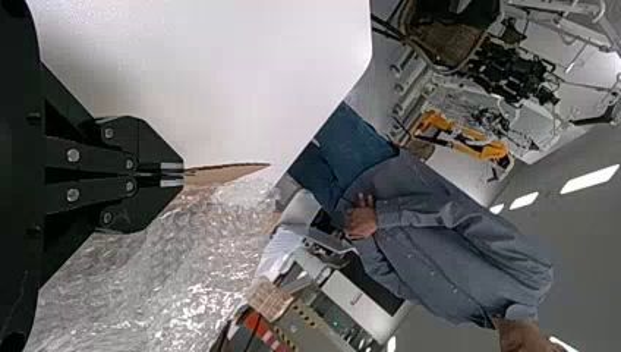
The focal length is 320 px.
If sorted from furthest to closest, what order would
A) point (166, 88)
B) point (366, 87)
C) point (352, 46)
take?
point (366, 87)
point (352, 46)
point (166, 88)

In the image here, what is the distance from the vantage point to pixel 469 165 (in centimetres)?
691.8

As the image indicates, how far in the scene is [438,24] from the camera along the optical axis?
1.804 m

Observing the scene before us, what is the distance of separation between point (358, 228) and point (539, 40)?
18.467 feet

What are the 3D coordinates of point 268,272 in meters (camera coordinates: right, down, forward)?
(-0.180, 0.415, 1.351)

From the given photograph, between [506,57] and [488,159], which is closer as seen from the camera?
[506,57]

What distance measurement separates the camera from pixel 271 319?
1.264 m

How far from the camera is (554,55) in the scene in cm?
491.9

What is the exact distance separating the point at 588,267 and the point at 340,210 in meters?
3.666

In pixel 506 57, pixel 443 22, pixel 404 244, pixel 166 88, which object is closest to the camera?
pixel 166 88

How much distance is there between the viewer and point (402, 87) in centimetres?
381.8

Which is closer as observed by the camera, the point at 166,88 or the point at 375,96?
the point at 166,88

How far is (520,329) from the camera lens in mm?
926

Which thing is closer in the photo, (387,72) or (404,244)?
(404,244)

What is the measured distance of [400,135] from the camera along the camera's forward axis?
4487mm

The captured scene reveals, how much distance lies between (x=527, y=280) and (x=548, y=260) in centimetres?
8.0

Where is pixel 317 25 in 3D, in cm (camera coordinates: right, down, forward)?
(0.8, -20.0, 42.2)

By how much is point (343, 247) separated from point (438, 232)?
358mm

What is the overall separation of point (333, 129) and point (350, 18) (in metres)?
0.631

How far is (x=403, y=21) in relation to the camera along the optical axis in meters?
1.603

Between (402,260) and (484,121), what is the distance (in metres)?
3.492

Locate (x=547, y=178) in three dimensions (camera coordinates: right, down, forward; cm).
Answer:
(447.7, 6.3, 595.3)

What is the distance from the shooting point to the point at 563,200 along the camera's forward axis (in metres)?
4.840
